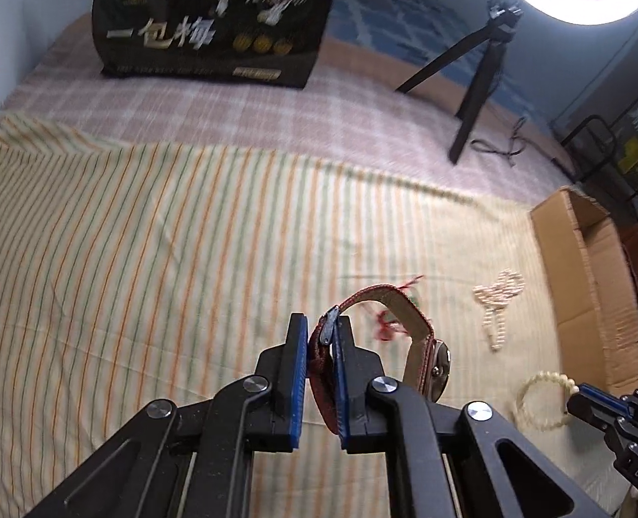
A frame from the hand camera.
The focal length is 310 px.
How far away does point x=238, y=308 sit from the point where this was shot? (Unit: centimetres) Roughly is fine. I'd say 18 centimetres.
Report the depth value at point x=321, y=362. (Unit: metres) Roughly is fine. 0.11 metres.
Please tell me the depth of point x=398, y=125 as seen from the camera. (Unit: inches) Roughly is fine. Looks like 12 inches.
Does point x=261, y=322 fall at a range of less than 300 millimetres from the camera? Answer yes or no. yes
